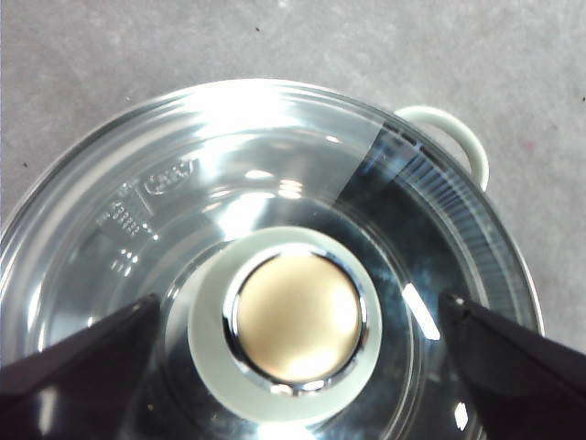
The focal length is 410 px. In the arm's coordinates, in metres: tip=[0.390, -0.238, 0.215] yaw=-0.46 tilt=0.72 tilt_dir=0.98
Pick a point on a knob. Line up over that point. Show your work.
Knob: pixel (296, 320)
Spot straight below the gripper: (301, 322)
Offset right in the picture: about -0.002 m
Offset up in the picture: about 0.001 m
Picture right, in the arm's axes = (cos(yaw), sin(yaw)) = (cos(-0.46), sin(-0.46)) = (0.896, -0.444)
Picture up, in the arm's axes = (-sin(yaw), cos(yaw)) = (0.444, 0.896)
Move = offset right * picture right + offset up * picture up = -0.002 * (0.896, -0.444) + 0.001 * (0.444, 0.896) = (-0.001, 0.002) m
New position = tip + move = (0.390, -0.238) + (-0.001, 0.002) = (0.389, -0.236) m
Distance to move = sqrt((-0.001)^2 + 0.002^2) = 0.002 m
Lined up before the move (within 0.02 m)? 0.002 < 0.02, so yes
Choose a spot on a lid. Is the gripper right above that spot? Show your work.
Lid: pixel (275, 148)
Spot straight below the gripper: (301, 322)
Offset right in the picture: about -0.006 m
Offset up in the picture: about 0.098 m
Picture right, in the arm's axes = (cos(yaw), sin(yaw)) = (cos(-0.46), sin(-0.46)) = (0.896, -0.444)
Picture up, in the arm's axes = (-sin(yaw), cos(yaw)) = (0.444, 0.896)
Move = offset right * picture right + offset up * picture up = -0.006 * (0.896, -0.444) + 0.098 * (0.444, 0.896) = (0.038, 0.090) m
New position = tip + move = (0.390, -0.238) + (0.038, 0.090) = (0.428, -0.148) m
Distance to move = sqrt(0.038^2 + 0.090^2) = 0.098 m
Lined up (within 0.02 m)? 0.098 >= 0.02, so no
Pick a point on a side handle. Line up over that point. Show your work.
Side handle: pixel (464, 134)
Spot straight below the gripper: (301, 322)
Offset right in the picture: about 0.099 m
Offset up in the picture: about 0.111 m
Picture right, in the arm's axes = (cos(yaw), sin(yaw)) = (cos(-0.46), sin(-0.46)) = (0.896, -0.444)
Picture up, in the arm's axes = (-sin(yaw), cos(yaw)) = (0.444, 0.896)
Move = offset right * picture right + offset up * picture up = 0.099 * (0.896, -0.444) + 0.111 * (0.444, 0.896) = (0.138, 0.056) m
New position = tip + move = (0.390, -0.238) + (0.138, 0.056) = (0.528, -0.182) m
Distance to move = sqrt(0.138^2 + 0.056^2) = 0.149 m
Lined up before the move (within 0.02 m)? 0.149 >= 0.02, so no
